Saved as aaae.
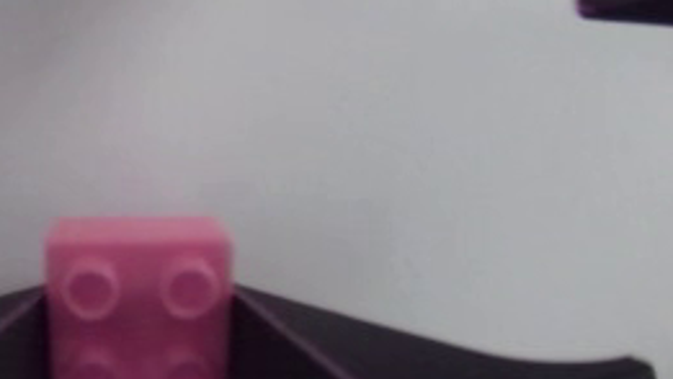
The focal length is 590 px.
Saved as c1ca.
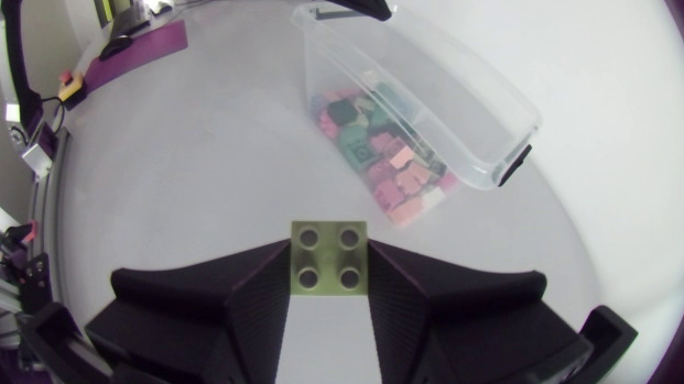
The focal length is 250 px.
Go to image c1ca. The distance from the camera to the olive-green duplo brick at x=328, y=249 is 4 inches.
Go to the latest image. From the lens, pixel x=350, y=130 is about 12 inches away.
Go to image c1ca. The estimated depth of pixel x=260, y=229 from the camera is 11 inches.
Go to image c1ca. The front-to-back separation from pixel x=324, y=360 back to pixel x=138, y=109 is 5 inches.
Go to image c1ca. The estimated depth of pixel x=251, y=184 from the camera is 12 inches.
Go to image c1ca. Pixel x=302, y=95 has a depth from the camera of 16 inches.
